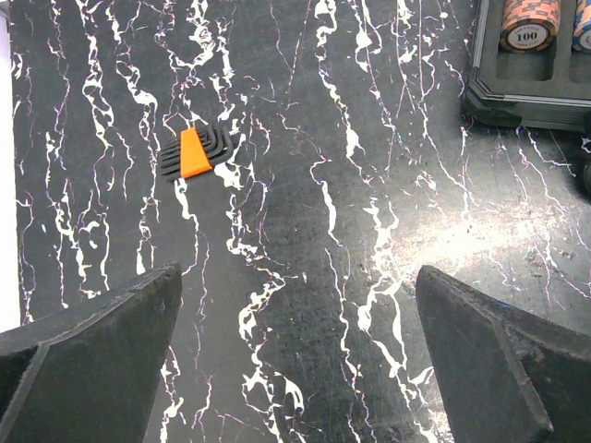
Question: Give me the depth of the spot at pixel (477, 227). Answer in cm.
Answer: 33.4

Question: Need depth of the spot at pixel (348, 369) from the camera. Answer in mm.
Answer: 334

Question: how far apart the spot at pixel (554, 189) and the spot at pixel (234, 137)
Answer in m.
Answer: 0.297

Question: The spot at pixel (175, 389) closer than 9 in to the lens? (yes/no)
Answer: No.

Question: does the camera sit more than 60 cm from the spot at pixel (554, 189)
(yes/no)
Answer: No.

